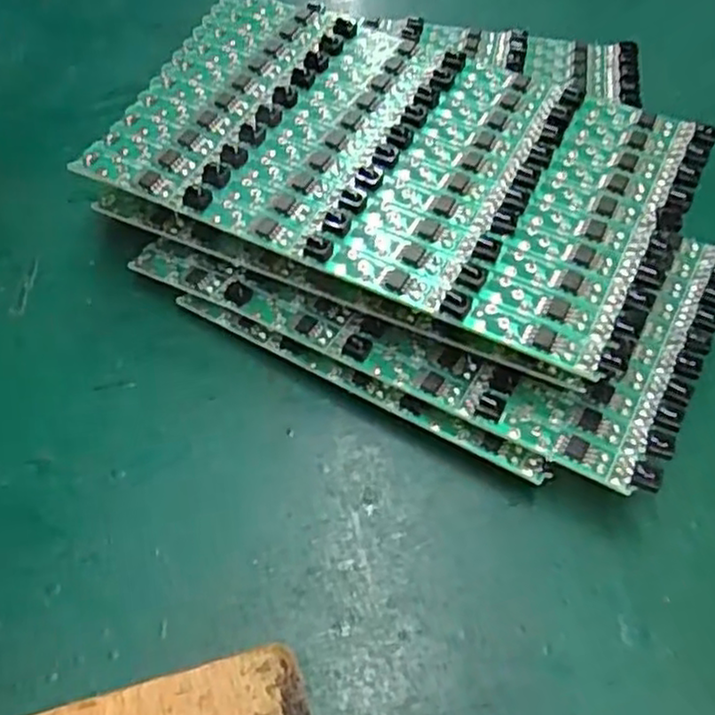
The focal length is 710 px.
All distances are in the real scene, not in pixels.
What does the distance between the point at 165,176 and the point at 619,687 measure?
141 mm

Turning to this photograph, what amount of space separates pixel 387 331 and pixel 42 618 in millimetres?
92

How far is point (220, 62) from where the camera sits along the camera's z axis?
0.613ft

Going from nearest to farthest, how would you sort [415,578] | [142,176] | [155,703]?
1. [155,703]
2. [415,578]
3. [142,176]

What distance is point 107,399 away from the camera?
0.533 feet

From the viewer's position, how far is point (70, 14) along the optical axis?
0.264 meters

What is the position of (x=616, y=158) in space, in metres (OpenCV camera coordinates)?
(0.060, -0.046, 0.168)

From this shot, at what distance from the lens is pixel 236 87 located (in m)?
0.181

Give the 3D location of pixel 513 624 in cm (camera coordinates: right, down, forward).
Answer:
(3.0, 5.1, 13.6)

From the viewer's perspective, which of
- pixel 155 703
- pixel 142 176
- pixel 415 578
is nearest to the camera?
pixel 155 703

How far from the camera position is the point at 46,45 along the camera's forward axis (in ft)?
0.825

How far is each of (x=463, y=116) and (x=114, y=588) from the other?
134 millimetres

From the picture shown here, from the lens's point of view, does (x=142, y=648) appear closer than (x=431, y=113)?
Yes

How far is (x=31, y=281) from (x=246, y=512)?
88mm

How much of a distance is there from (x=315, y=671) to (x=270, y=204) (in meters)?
0.097

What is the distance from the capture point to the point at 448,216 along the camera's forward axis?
15.9cm

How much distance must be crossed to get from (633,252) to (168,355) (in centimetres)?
10.8

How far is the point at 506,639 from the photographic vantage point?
135 millimetres

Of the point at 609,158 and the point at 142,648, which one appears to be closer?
the point at 142,648

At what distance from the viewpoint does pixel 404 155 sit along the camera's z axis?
0.556 feet

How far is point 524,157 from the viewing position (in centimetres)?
16.7

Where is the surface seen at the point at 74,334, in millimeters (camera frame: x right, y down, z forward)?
(-70, -6, 174)
